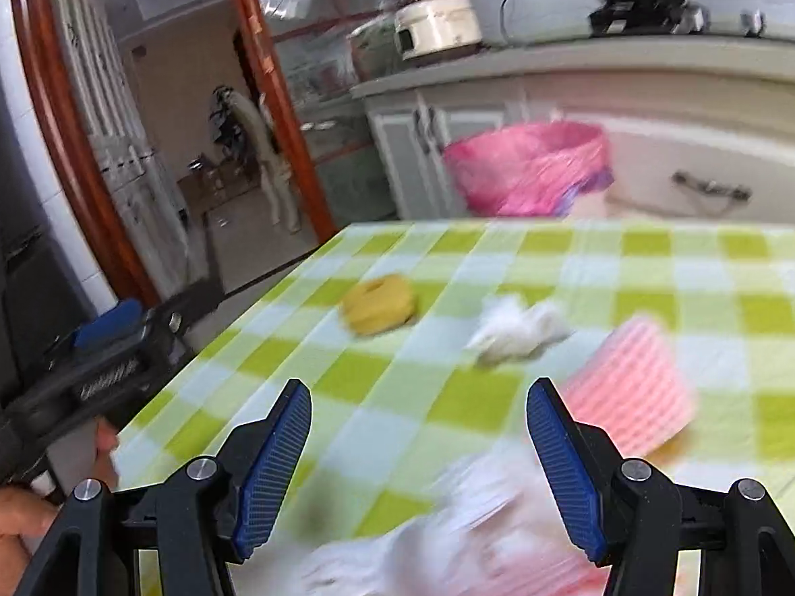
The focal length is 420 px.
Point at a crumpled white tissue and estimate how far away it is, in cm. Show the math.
Pixel: (518, 330)
Opposite edges: (471, 352), (557, 305)
Size in pixels = sqrt((557 - 471)^2 + (352 - 305)^2) = 98 px
True size ≈ 7.3 cm
Depth = focal length * true size / size in pixels = 420 * 7.3 / 98 = 31.3 cm
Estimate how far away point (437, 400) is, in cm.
29.4
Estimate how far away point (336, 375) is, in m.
0.351
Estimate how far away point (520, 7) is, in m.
1.195
